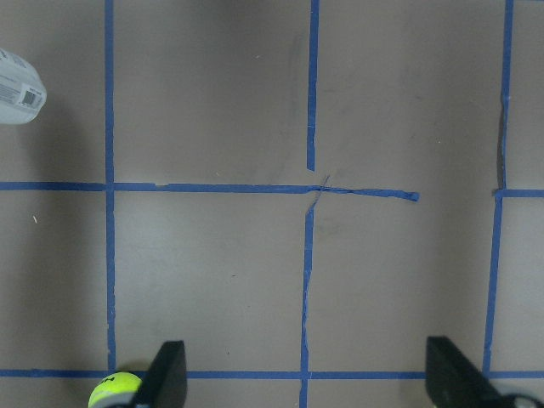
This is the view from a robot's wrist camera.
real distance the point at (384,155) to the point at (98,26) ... 37.4 centimetres.
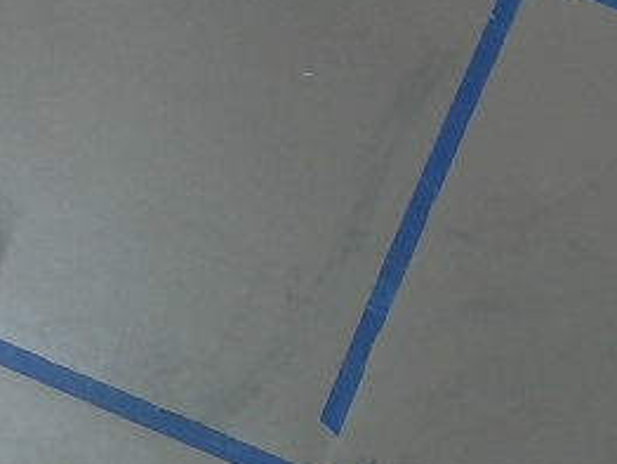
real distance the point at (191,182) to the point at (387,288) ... 9.5 centimetres.
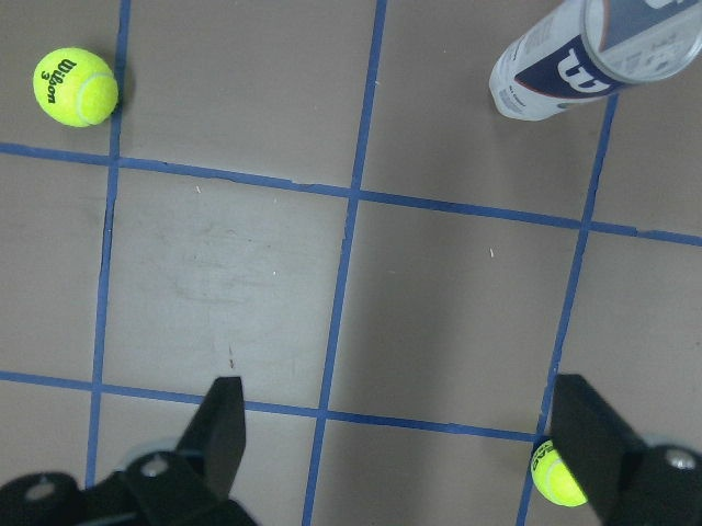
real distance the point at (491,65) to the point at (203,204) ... 31.4 centimetres.
